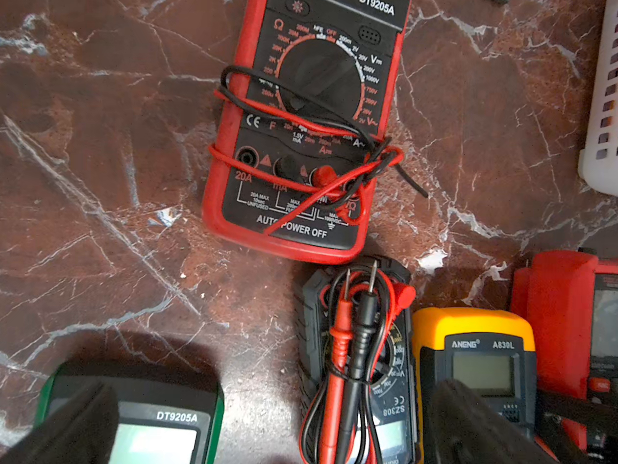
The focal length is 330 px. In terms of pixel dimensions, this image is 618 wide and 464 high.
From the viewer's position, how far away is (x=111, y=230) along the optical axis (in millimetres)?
168

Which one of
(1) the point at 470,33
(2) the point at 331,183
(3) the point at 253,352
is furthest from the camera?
(1) the point at 470,33

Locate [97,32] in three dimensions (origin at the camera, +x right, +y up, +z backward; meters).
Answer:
(-0.113, 0.099, -0.158)

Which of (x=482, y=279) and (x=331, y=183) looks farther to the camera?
(x=482, y=279)

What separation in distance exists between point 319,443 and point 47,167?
193mm

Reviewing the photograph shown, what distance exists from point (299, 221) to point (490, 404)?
0.498 feet

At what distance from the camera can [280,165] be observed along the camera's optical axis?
0.506 feet

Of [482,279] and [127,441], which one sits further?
[482,279]

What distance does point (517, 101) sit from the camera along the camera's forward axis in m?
0.25

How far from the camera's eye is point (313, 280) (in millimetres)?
179

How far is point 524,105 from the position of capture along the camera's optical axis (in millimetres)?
249

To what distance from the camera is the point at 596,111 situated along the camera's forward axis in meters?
0.25

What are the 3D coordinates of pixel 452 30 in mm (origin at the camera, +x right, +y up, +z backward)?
(95, 127, -227)

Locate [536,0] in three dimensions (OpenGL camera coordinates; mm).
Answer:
(161, 156, -247)

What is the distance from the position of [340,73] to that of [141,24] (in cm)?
11.1

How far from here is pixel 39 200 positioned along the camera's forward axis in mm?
156

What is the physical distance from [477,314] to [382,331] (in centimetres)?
8.0

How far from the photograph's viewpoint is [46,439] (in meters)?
0.07

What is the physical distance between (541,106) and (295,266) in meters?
0.21

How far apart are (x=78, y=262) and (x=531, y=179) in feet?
0.99

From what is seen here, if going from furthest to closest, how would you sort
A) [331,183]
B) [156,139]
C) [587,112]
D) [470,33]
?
[587,112]
[470,33]
[156,139]
[331,183]

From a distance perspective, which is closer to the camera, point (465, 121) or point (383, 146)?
point (383, 146)

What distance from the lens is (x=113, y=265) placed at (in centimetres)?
17.0
